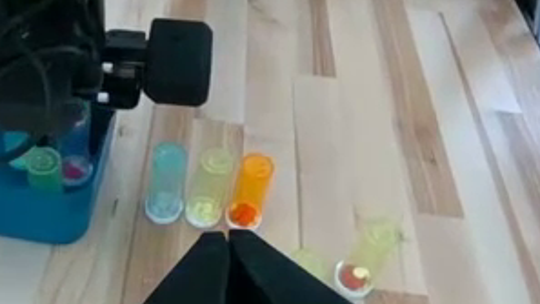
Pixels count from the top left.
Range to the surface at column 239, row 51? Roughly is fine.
around 0.58 m

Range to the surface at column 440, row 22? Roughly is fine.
around 0.68 m

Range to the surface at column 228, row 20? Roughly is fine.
around 0.61 m

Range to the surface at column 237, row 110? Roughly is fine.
around 0.52 m

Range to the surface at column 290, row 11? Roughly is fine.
around 0.64 m

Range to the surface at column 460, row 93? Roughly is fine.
around 0.60 m

